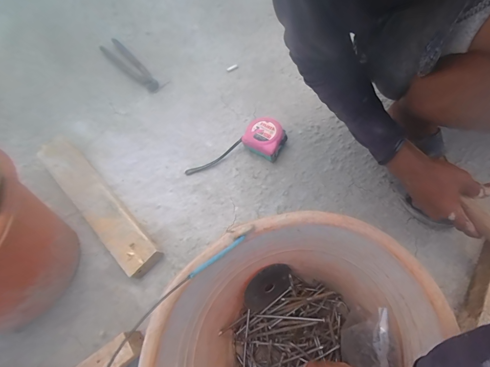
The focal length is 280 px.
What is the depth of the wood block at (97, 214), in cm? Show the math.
Edge pixels: (47, 142), (149, 270)
Real size parallel to the image plane ≈ 31.2 cm
Apparent size = √((149 − 47)² + (270 − 142)²) = 164 px
Depth = focal length × real size ÷ apparent size = 280 × 31.2 ÷ 164 = 53.3 cm
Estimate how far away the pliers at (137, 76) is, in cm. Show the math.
Edge pixels: (111, 40), (159, 88)
Real size parallel to the image plane ≈ 17.5 cm
Apparent size = √((159 − 111)² + (88 − 40)²) = 68 px
Depth = focal length × real size ÷ apparent size = 280 × 17.5 ÷ 68 = 72.1 cm
